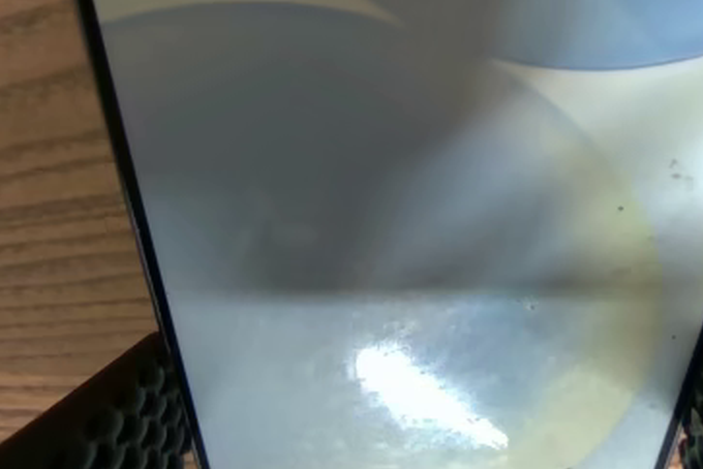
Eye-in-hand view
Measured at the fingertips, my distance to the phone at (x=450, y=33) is 55 millimetres.
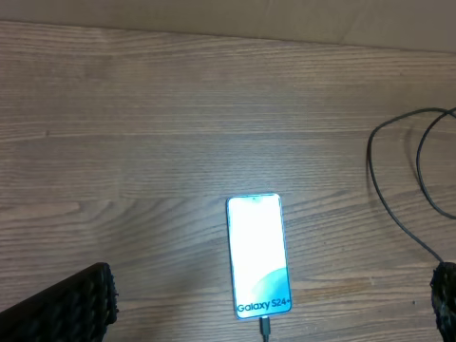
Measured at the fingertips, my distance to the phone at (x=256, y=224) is 328 millimetres.
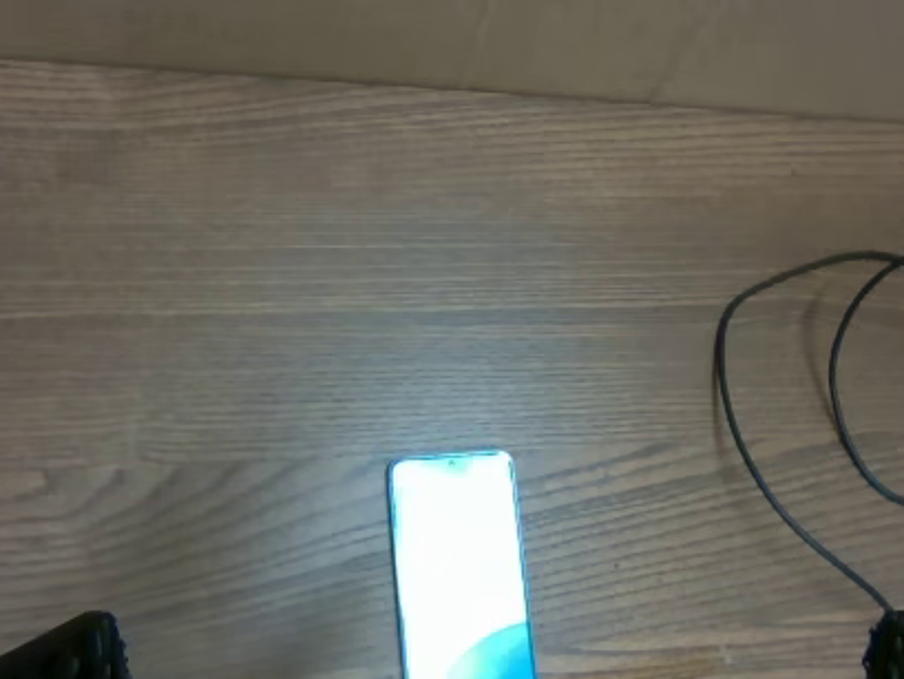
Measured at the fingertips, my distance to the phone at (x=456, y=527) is 328 millimetres.
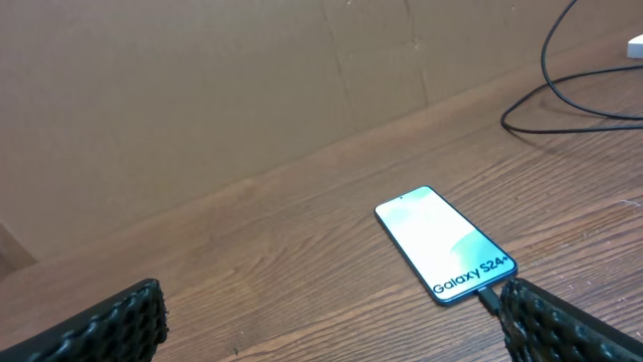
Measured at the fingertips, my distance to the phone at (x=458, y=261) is 234 millimetres.
